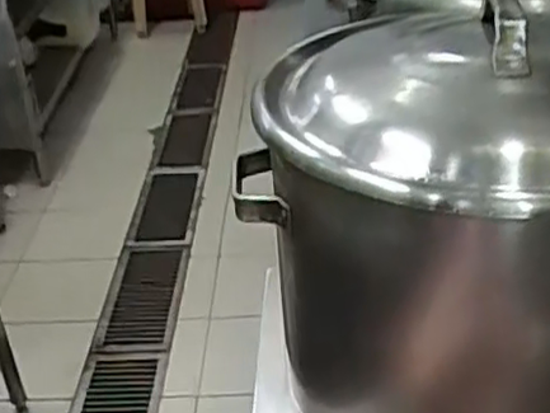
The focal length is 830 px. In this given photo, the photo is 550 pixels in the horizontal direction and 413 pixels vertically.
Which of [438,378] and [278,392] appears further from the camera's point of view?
[278,392]

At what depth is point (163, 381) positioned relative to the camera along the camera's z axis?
209.7 cm

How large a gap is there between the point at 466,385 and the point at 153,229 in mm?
1992

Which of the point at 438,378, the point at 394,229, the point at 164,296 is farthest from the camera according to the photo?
the point at 164,296

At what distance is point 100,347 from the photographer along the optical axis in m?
2.200

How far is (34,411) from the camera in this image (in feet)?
6.388

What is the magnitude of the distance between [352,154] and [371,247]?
0.248ft

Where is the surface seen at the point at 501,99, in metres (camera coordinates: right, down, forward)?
(0.170, -0.079, 0.630)

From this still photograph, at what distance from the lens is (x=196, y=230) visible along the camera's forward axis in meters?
2.565

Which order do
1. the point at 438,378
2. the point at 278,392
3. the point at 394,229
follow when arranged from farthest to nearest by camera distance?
1. the point at 278,392
2. the point at 438,378
3. the point at 394,229

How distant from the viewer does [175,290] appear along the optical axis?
2.362 metres

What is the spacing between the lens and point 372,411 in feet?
2.547

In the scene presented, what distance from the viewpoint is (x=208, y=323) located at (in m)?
2.237

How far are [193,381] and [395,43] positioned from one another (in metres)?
1.488

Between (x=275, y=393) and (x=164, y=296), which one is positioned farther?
(x=164, y=296)

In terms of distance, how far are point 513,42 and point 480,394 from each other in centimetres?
30.7

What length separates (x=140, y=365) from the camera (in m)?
2.158

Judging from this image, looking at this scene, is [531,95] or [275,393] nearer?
[531,95]

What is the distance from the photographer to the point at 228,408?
76.20 inches

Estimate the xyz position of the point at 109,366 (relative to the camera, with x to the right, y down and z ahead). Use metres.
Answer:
(-0.426, 0.414, 2.138)

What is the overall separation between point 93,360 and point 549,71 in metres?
1.720

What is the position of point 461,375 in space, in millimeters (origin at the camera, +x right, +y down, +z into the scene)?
(168, 151, 731)

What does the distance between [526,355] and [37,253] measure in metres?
1.973
